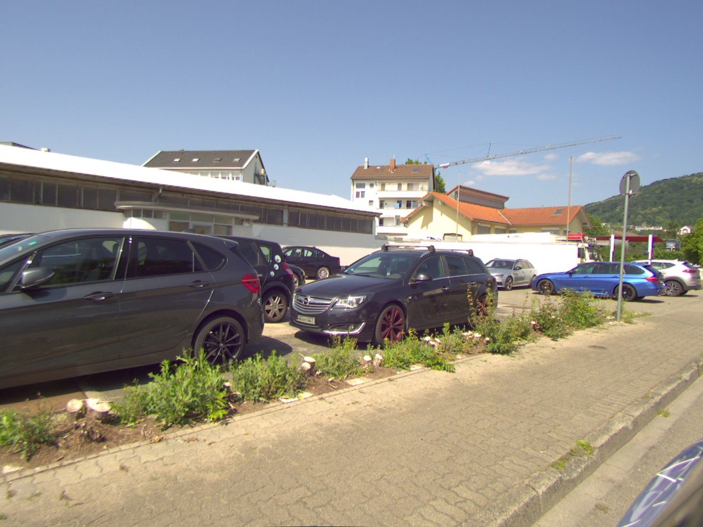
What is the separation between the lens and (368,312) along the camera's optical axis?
6.31 meters

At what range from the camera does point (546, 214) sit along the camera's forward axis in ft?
168

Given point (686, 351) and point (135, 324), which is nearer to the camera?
point (135, 324)

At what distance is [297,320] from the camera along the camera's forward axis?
6683 millimetres

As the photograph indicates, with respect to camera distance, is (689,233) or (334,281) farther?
(689,233)

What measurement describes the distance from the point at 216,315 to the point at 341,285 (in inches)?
87.2

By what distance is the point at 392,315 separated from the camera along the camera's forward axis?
662cm

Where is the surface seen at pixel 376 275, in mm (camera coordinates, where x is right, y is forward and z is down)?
(397, 7208, 191)

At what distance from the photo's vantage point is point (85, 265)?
5.07m

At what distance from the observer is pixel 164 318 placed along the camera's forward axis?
438cm

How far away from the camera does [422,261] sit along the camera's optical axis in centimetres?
742

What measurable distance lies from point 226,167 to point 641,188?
72116 millimetres

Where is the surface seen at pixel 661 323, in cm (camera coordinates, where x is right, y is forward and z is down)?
(667, 994, 125)

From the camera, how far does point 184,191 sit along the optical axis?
59.0ft

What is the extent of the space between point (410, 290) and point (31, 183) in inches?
558

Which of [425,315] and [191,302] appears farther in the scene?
[425,315]

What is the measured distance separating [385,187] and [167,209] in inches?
2349

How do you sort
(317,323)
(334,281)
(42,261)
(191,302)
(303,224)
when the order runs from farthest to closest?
(303,224)
(334,281)
(317,323)
(191,302)
(42,261)

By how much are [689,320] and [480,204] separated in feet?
147

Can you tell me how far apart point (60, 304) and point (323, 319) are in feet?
11.3

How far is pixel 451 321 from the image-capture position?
775cm

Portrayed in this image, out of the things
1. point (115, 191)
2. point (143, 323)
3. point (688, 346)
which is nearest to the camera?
point (143, 323)

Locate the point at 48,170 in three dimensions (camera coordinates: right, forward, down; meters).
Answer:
(-10.28, 14.04, -3.03)
